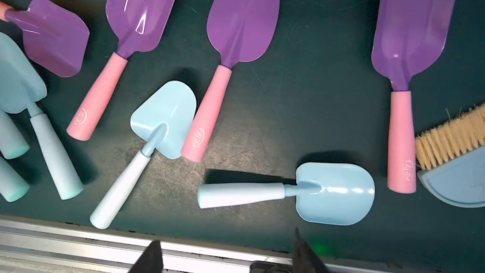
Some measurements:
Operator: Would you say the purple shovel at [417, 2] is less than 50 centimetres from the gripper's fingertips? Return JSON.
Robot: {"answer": true}
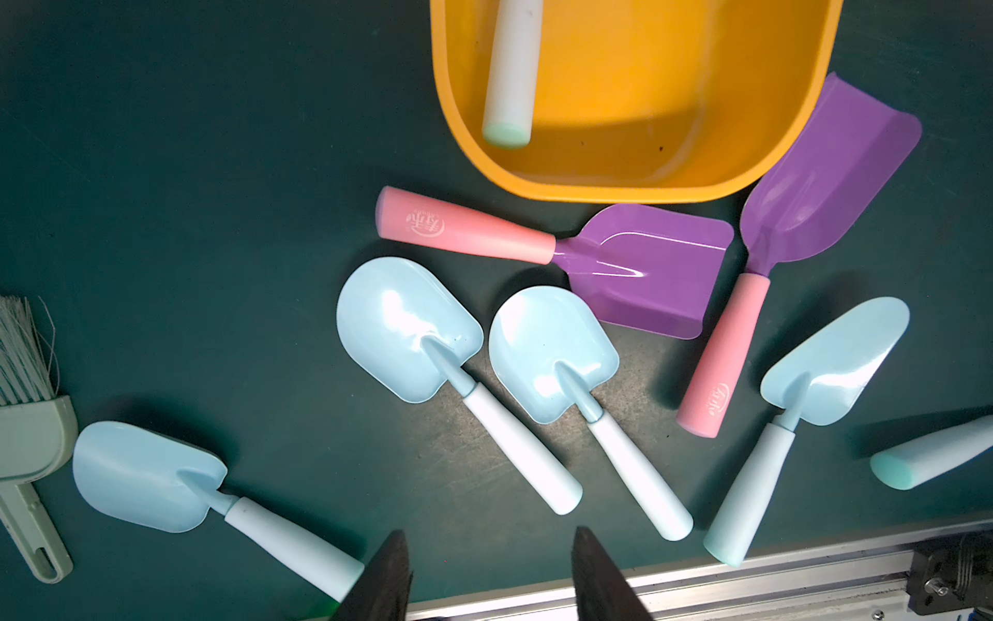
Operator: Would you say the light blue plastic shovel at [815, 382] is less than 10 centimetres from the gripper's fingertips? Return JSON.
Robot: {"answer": false}
